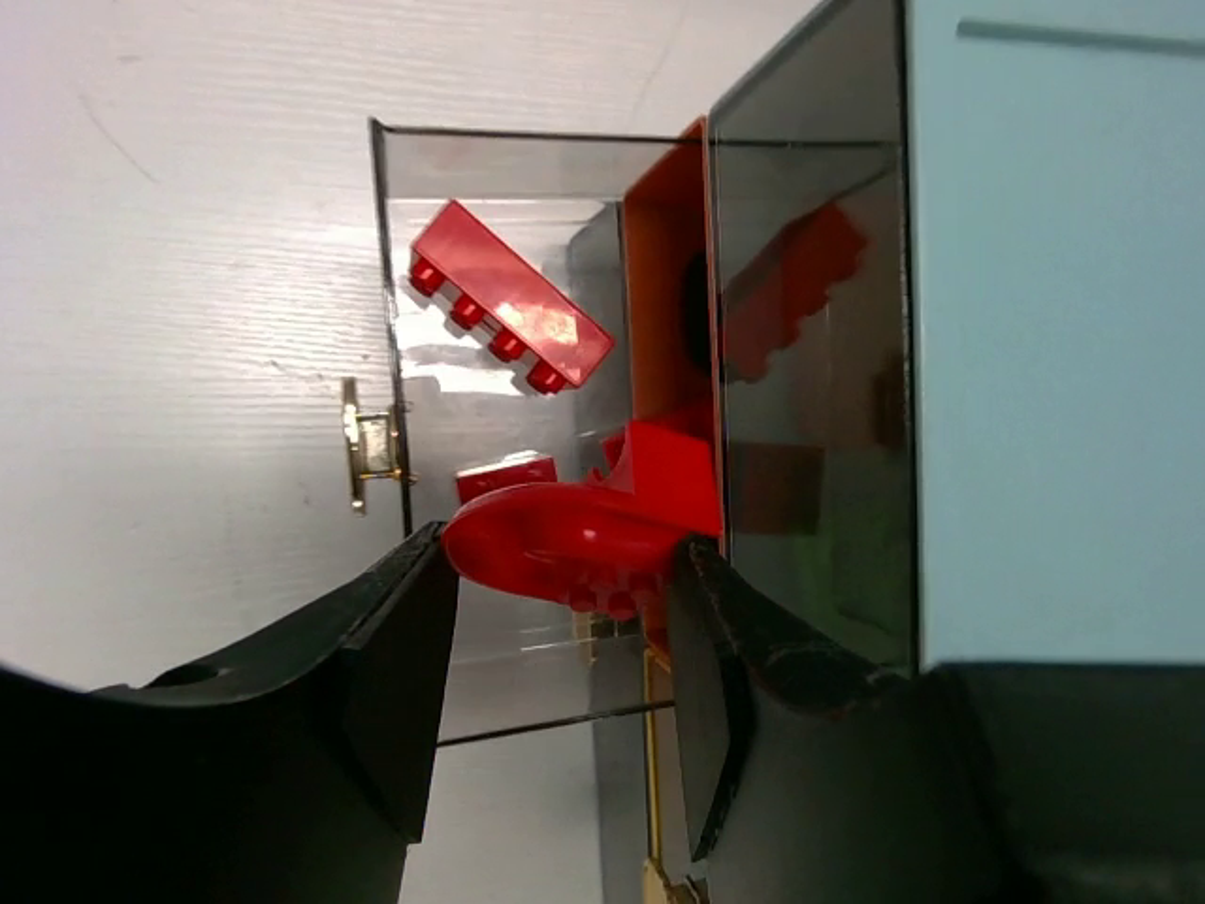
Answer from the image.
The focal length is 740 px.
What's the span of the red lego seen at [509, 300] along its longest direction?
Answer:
6.4 cm
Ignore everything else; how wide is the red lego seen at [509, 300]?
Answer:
2.2 cm
